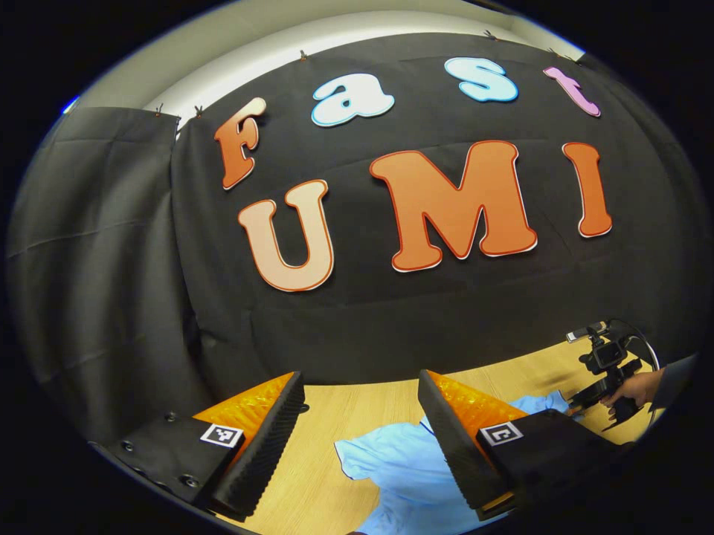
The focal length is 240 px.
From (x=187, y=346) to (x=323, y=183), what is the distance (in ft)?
2.59

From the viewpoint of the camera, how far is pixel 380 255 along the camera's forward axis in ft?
1.90

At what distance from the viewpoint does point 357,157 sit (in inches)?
21.29

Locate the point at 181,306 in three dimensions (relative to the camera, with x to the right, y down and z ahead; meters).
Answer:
(-0.653, 0.160, 0.702)

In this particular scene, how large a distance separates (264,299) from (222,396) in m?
0.53

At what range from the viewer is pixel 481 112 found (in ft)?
1.40

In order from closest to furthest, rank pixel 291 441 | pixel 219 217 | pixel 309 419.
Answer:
1. pixel 291 441
2. pixel 309 419
3. pixel 219 217

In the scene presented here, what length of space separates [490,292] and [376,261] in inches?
12.07

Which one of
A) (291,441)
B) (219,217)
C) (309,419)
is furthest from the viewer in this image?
(219,217)

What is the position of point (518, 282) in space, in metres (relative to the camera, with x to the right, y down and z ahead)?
(0.413, 0.042, 0.510)

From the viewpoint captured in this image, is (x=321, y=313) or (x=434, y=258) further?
(x=321, y=313)

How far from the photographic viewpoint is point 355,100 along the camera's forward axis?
1.655ft

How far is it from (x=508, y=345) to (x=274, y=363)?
0.77m

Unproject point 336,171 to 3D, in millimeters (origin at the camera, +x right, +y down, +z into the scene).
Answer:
(-52, -279, 561)

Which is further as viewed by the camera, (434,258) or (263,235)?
(263,235)

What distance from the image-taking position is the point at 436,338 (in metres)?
0.59

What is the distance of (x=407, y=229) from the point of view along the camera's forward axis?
0.55 m

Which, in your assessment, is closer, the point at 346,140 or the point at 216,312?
the point at 346,140

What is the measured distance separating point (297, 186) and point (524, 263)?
63.9cm

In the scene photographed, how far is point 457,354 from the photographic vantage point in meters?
0.59

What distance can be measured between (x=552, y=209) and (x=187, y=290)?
121.2cm

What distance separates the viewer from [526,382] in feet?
1.45

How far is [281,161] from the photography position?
0.60 meters
